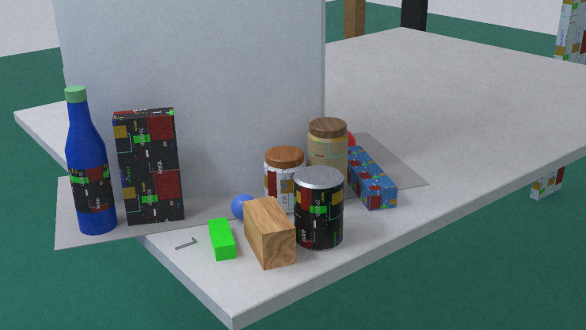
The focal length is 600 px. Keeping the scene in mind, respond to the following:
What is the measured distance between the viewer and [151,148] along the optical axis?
915 millimetres

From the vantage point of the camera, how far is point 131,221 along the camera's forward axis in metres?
0.960

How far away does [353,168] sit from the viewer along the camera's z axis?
41.45 inches

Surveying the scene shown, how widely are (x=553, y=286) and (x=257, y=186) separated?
1.403 meters

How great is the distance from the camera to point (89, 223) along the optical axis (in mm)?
929

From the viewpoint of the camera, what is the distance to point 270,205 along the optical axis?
0.899 meters

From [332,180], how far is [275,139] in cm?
19.0

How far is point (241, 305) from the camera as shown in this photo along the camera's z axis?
2.562ft

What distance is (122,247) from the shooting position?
2288mm

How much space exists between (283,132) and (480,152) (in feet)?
1.432

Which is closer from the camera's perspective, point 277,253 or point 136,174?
point 277,253

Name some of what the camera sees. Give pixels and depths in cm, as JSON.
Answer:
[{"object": "bottle", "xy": [88, 167], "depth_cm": 89.0}, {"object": "can", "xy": [318, 207], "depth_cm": 85.7}, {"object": "block", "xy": [269, 232], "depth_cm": 82.7}]

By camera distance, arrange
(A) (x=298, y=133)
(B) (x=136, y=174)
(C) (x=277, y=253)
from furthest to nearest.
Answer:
1. (A) (x=298, y=133)
2. (B) (x=136, y=174)
3. (C) (x=277, y=253)

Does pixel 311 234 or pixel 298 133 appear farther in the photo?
pixel 298 133

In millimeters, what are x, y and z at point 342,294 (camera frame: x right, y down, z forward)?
(165, 431, 2006)

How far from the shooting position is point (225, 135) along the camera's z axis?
1.003 meters

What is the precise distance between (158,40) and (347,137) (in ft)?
1.097

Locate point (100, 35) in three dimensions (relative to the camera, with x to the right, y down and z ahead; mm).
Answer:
(-296, -199, 915)
